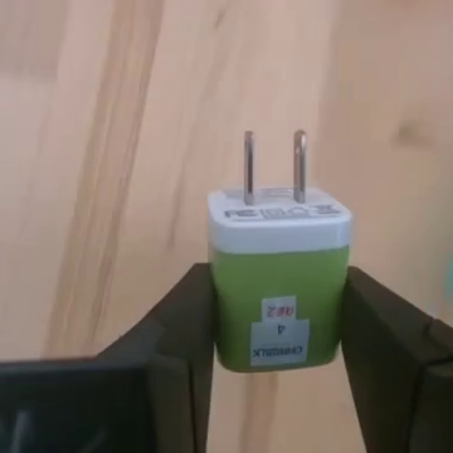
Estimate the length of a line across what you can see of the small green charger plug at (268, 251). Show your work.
Physical size ≈ 3.1 cm
Edge pixels: (211, 253), (349, 249)
Size in the image = √((349 − 211)² + (253 − 249)²) = 138 px
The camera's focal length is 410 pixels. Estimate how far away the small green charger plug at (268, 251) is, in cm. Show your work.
Distance = focal length × physical size / size in the image = 410 × 3.1 / 138 = 9.2 cm
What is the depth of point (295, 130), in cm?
22.0
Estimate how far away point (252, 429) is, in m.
0.207
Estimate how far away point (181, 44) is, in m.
0.213
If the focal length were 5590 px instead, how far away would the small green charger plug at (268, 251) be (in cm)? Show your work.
Distance = focal length × physical size / size in the image = 5590 × 3.1 / 138 = 125.6 cm
